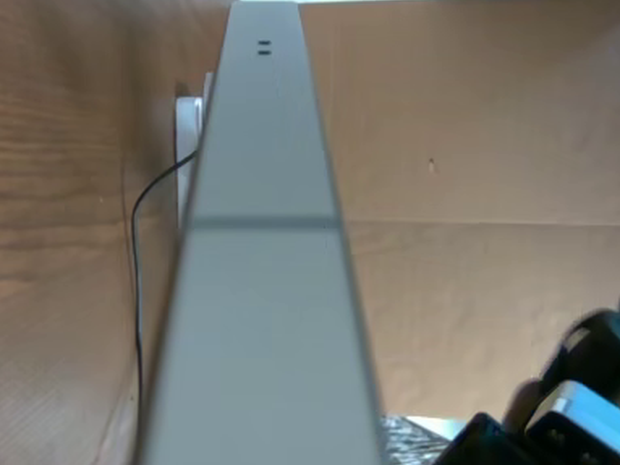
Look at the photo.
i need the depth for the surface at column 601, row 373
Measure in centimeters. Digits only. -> 34.5
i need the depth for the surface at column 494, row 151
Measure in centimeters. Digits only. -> 100.0
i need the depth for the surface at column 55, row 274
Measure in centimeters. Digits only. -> 35.5
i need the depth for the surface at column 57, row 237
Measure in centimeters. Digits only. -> 35.6
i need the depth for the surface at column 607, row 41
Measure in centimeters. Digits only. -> 95.4
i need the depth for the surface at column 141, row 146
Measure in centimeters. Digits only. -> 50.9
